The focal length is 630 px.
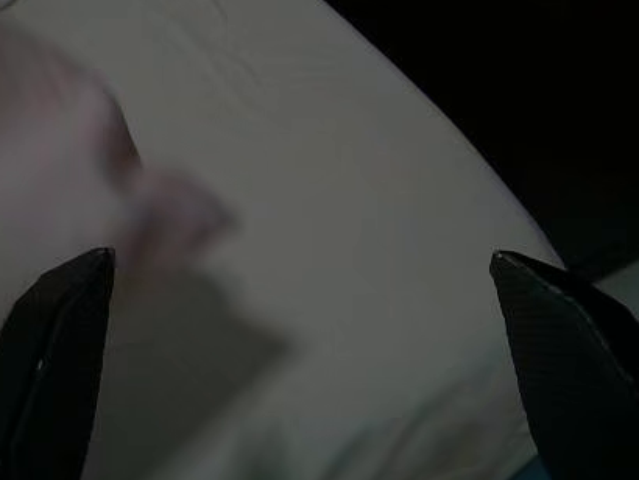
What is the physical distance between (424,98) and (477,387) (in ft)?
0.520

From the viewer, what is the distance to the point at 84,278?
0.097m

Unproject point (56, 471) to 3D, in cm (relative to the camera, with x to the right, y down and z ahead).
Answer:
(-3.3, 2.9, 8.0)

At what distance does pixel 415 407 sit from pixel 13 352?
0.624ft

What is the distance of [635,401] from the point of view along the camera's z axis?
0.080m

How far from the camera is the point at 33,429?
0.074m

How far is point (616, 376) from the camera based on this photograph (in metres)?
0.083

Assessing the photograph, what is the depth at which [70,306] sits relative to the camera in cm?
8.9

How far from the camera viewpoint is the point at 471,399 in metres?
0.261

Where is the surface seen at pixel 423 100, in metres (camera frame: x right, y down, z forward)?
(0.055, -0.076, 0.345)

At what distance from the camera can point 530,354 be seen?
10.5cm

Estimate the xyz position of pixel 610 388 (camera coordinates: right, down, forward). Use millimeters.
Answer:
(36, 18, 85)

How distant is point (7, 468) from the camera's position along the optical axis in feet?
0.221

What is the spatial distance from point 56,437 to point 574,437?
0.069 metres

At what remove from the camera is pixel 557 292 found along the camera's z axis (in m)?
0.097
